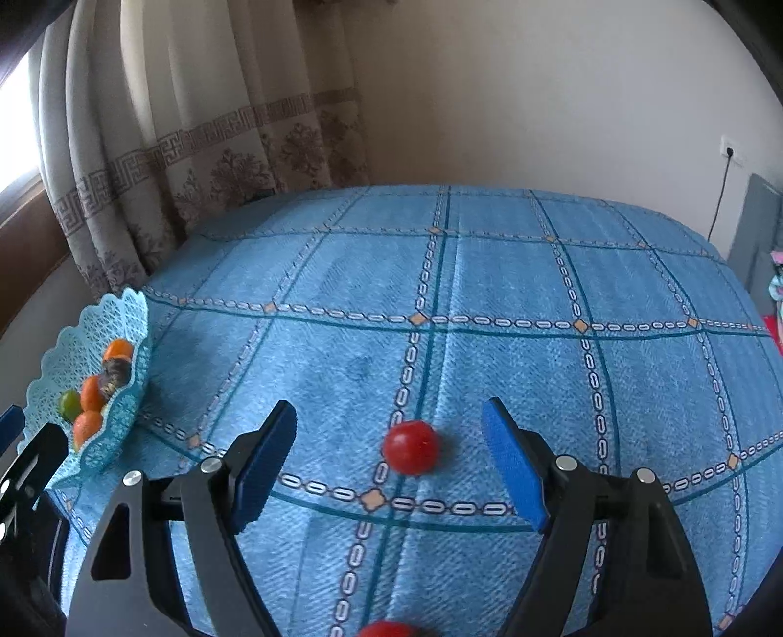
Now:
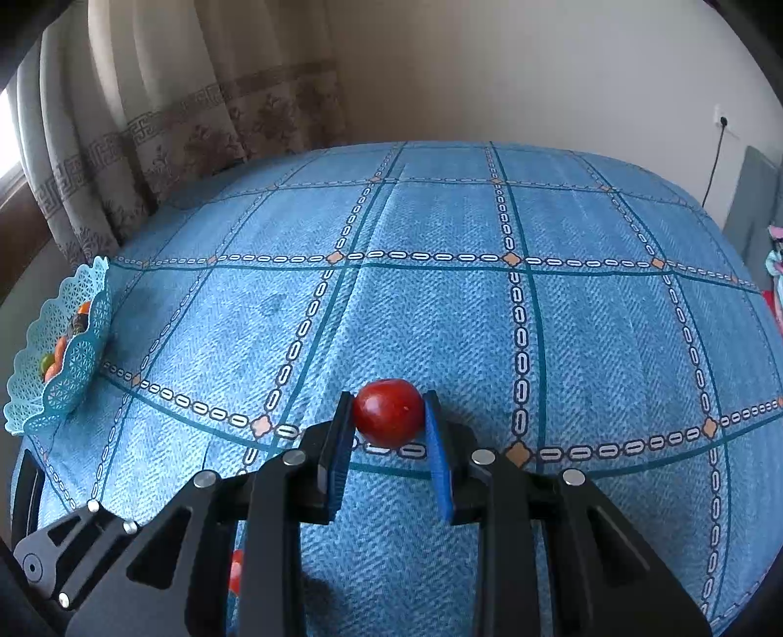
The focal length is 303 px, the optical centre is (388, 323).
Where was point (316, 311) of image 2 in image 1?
[412, 379]
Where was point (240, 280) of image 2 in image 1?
[313, 336]
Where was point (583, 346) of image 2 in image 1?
[642, 405]
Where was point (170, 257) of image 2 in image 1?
[214, 297]
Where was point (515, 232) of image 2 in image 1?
[579, 297]
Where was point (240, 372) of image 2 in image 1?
[335, 443]
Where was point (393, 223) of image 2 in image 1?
[470, 284]
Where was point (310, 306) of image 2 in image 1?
[403, 373]
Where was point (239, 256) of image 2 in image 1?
[305, 308]
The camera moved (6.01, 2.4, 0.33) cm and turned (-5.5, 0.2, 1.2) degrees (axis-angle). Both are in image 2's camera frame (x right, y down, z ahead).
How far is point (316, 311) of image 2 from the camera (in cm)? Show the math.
Same point in image 1: (412, 379)
Lens distortion: small
Without the rotation = (412, 379) rotated by (5.5, -0.2, -1.2) degrees = (411, 349)
Shift in x = 411 - 316 = 95 px
Pixels from centre = 411 - 388 = 23 px
Depth = (focal length × move right - pixels from centre × move ahead) / shift = (303 × 6.01 - 23 × 0.33) / 95 = (1821.03 - 7.59) / 95 = 1813.44 / 95 = 19.1 cm
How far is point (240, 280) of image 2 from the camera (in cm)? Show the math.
Same point in image 1: (313, 336)
Lens distortion: too large to triangulate
Depth ≈ 21.8 cm
